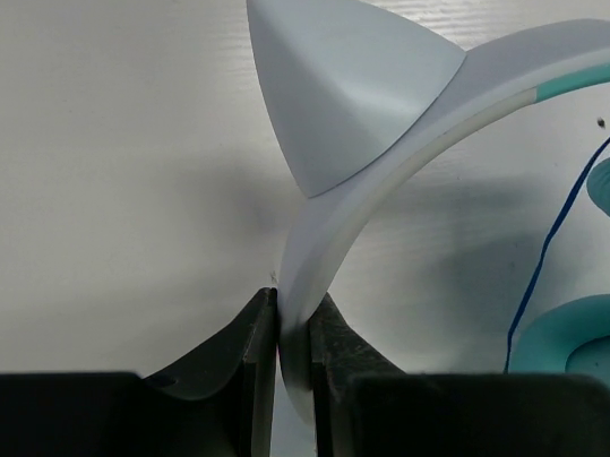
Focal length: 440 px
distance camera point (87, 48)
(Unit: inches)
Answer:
About 7.3 inches.
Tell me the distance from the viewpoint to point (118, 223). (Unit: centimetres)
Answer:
About 19.6 centimetres.
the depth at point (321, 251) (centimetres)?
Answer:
About 10.9 centimetres.
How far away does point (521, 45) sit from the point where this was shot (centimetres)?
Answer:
About 9.9 centimetres.
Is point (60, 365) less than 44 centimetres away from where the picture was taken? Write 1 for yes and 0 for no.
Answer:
1
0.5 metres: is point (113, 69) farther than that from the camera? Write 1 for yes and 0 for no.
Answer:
0
